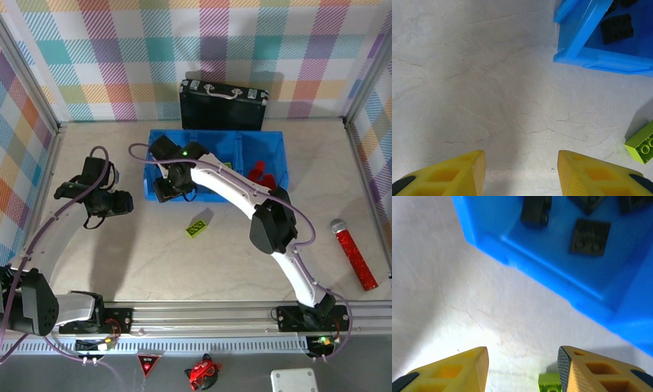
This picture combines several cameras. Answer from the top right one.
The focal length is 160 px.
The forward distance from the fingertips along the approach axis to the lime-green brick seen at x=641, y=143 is 11.3 centimetres.
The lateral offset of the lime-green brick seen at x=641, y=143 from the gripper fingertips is 17.9 centimetres right.
